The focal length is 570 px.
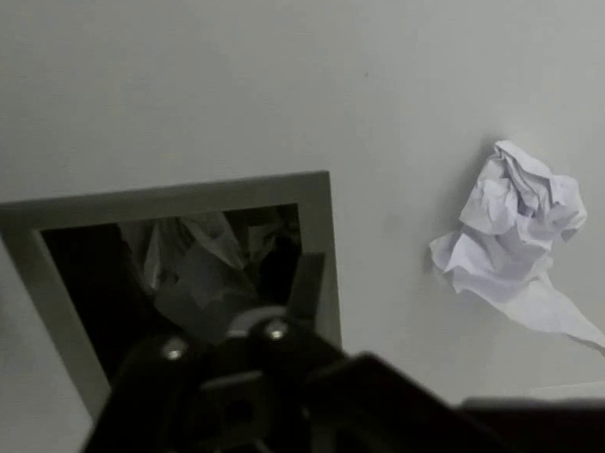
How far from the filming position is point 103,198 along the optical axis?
0.29 m

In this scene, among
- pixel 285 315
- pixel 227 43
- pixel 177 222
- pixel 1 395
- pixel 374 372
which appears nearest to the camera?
pixel 374 372

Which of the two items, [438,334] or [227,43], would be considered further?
[438,334]

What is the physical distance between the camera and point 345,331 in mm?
357

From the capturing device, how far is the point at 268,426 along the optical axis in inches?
4.69

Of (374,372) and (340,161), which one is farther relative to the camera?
(340,161)

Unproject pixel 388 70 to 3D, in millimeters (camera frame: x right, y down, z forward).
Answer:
(40, -72, 258)

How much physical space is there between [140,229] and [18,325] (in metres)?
0.09

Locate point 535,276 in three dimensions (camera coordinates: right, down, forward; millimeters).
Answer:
(115, 25, 270)

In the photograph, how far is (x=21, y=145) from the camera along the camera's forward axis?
0.891 ft

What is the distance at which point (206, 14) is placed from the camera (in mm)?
240

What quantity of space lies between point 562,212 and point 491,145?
0.05m

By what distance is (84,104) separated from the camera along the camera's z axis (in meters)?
0.26

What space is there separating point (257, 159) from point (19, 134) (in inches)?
4.09

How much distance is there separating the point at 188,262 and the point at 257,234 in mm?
40

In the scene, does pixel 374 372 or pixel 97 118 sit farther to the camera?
pixel 97 118

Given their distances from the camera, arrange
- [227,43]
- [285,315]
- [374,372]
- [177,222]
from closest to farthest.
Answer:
[374,372]
[285,315]
[227,43]
[177,222]

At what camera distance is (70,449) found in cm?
39.6

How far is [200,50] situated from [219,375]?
0.567 feet

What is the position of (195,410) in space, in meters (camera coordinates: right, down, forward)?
(-0.019, 0.034, 0.108)

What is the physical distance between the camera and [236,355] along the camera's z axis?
117 millimetres

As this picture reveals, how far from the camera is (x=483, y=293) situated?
0.27 metres

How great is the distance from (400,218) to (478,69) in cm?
9.0
